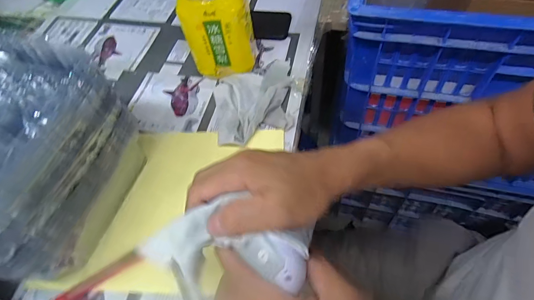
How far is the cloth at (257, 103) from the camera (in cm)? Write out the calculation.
Endpoints: (288, 61), (219, 144)
Real size ≈ 16.2 cm
Size in pixels = √((288 - 219)² + (144 - 61)²) = 108 px
Focal length ≈ 320 px
Distance = focal length · real size / size in pixels = 320 · 16.2 / 108 = 48.0 cm
